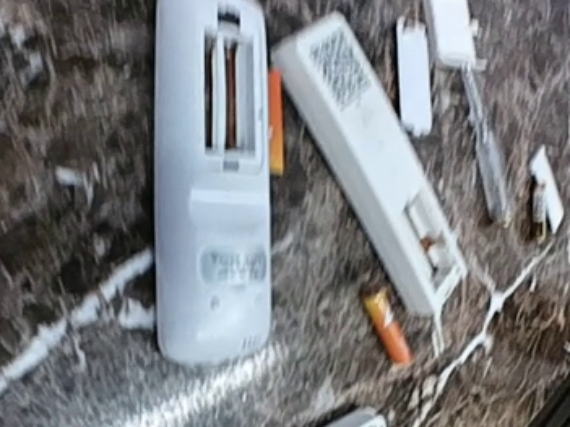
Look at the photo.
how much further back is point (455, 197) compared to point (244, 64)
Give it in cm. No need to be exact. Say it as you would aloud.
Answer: eleven centimetres
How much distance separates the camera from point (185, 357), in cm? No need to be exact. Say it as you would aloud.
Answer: nineteen centimetres
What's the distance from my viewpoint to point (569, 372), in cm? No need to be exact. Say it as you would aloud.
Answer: forty-two centimetres
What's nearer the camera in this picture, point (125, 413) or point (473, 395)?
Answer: point (125, 413)
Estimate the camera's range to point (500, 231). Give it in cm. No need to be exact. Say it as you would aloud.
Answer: thirty-five centimetres
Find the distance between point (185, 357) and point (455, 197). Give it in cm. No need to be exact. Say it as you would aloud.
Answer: twenty centimetres
